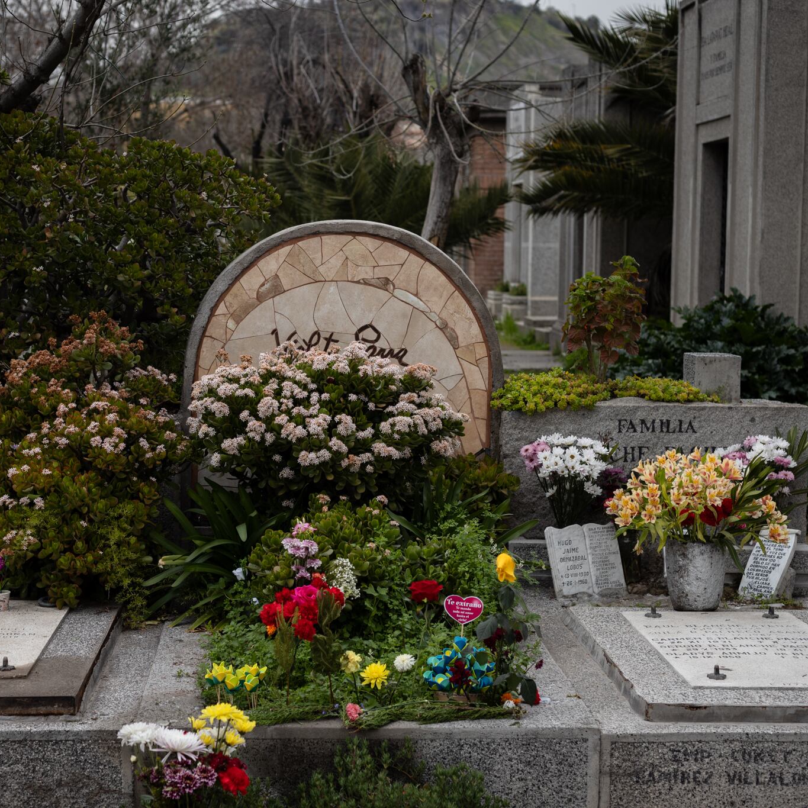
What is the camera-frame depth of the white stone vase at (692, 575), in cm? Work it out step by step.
Edges: (696, 542), (697, 611)
Real size parallel to the image plane ≈ 29.5 cm
Size in pixels = √((697 - 696)² + (611 - 542)²) = 69 px
Focal length ≈ 1210 px
Distance from the camera = focal length × real size / size in pixels = 1210 × 29.5 / 69 = 517.3 cm
